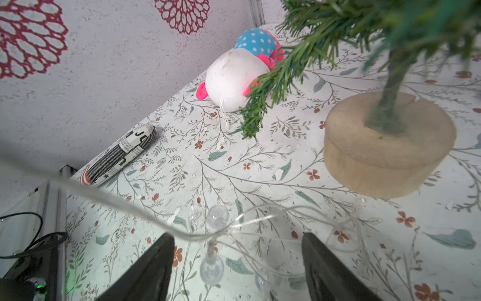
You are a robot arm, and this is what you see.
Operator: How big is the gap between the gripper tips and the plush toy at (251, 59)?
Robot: Around 28.4 cm, I'd say.
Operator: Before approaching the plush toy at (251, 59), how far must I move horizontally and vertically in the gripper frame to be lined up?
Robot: The gripper should go 2.0 cm to the right and 8.5 cm up.
